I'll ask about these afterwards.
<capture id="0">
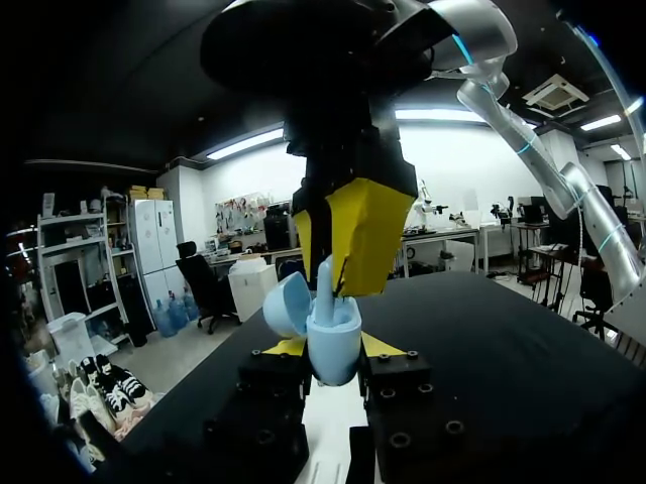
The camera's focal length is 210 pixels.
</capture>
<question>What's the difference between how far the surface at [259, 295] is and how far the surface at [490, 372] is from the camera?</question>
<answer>Around 1.964 m</answer>
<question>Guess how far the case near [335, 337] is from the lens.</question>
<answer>Around 0.077 m</answer>
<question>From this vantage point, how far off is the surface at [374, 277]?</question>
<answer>Around 0.071 m</answer>
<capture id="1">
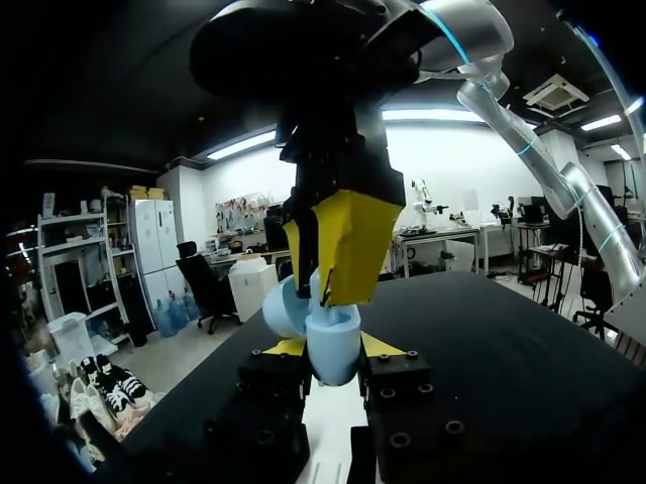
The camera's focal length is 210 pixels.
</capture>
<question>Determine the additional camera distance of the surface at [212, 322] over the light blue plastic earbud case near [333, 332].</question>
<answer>Around 2.098 m</answer>
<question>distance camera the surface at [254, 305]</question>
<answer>Around 2.190 m</answer>
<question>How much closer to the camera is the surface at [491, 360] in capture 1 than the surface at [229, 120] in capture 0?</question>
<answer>2.434 m</answer>
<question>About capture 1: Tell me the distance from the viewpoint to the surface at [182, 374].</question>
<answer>Around 1.232 m</answer>
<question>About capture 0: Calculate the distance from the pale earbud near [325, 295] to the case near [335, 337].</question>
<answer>Around 0.016 m</answer>
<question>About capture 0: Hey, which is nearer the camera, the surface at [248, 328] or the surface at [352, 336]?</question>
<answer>The surface at [352, 336]</answer>
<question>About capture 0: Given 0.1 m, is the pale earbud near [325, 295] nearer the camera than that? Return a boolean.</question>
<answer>True</answer>
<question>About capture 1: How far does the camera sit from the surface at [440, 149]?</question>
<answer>Around 2.706 m</answer>
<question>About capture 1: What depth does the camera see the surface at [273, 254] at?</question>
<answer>Around 2.733 m</answer>
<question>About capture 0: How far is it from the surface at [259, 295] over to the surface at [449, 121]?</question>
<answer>Around 3.750 m</answer>
